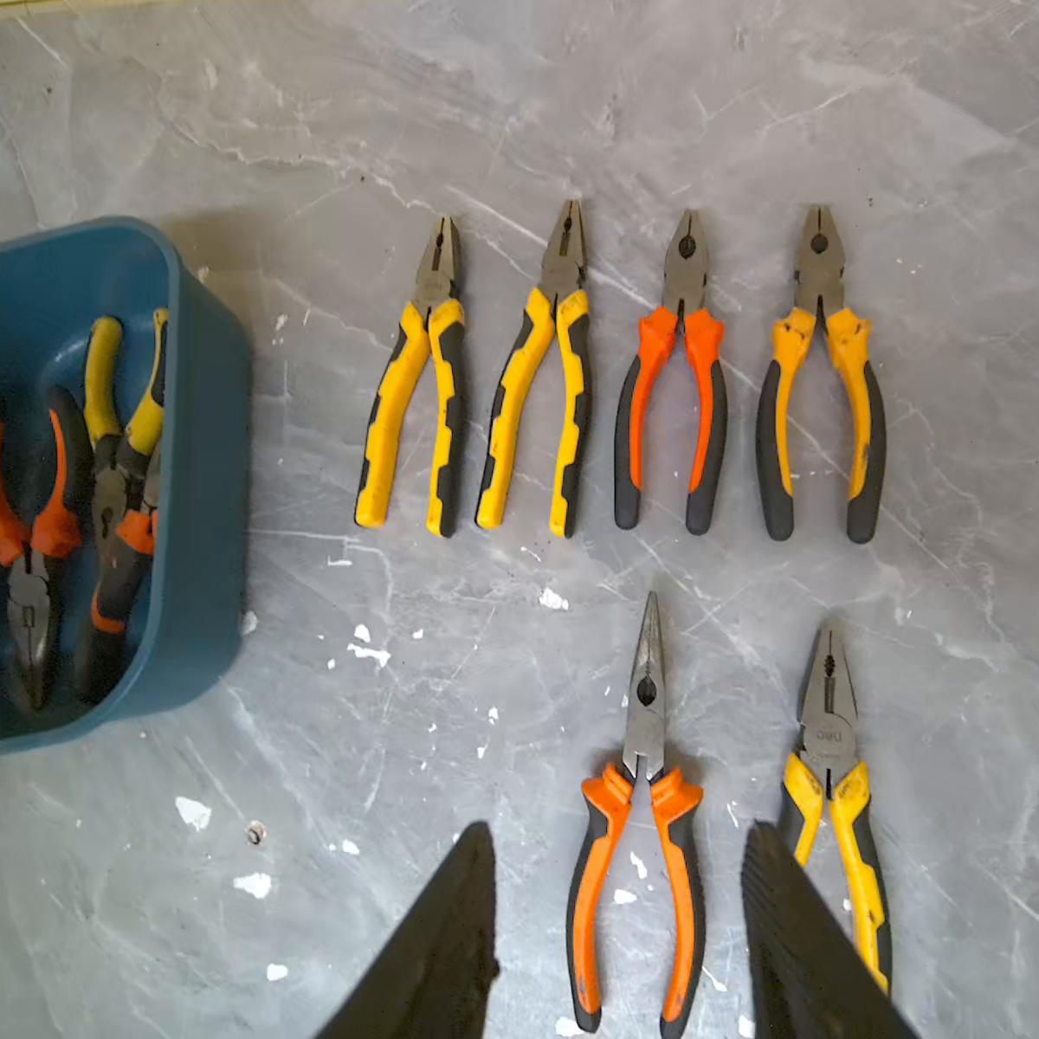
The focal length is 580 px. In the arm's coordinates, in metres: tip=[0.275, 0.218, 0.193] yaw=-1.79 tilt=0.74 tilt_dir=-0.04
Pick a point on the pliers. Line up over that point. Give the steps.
Pliers: at (684, 312)
Going straight down, the gripper lands at: (670, 751)
Gap right in the picture: about 0.012 m
Gap up in the picture: about 0.207 m
Picture right, in the arm's axes = (cos(yaw), sin(yaw)) = (cos(-1.79), sin(-1.79)) = (-0.217, -0.976)
Picture up, in the arm's axes = (-sin(yaw), cos(yaw)) = (0.976, -0.217)
Move = gap right * picture right + gap up * picture up = 0.012 * (-0.217, -0.976) + 0.207 * (0.976, -0.217) = (0.199, -0.057) m
New position = tip + move = (0.275, 0.218) + (0.199, -0.057) = (0.474, 0.161) m
Distance to move = sqrt(0.199^2 + (-0.057)^2) = 0.207 m
Lined up to begin with (within 0.02 m)? 0.207 >= 0.02, so no
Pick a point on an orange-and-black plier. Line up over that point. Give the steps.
Orange-and-black plier: at (609, 791)
Going straight down, the gripper lands at: (670, 751)
Gap right in the picture: about -0.025 m
Gap up in the picture: about -0.015 m
Picture right, in the arm's axes = (cos(yaw), sin(yaw)) = (cos(-1.79), sin(-1.79)) = (-0.217, -0.976)
Picture up, in the arm's axes = (-sin(yaw), cos(yaw)) = (0.976, -0.217)
Move = gap right * picture right + gap up * picture up = -0.025 * (-0.217, -0.976) + (-0.015) * (0.976, -0.217) = (-0.009, 0.028) m
New position = tip + move = (0.275, 0.218) + (-0.009, 0.028) = (0.266, 0.246) m
Distance to move = sqrt((-0.009)^2 + 0.028^2) = 0.029 m
Lined up to begin with (within 0.02 m)? 0.029 >= 0.02, so no
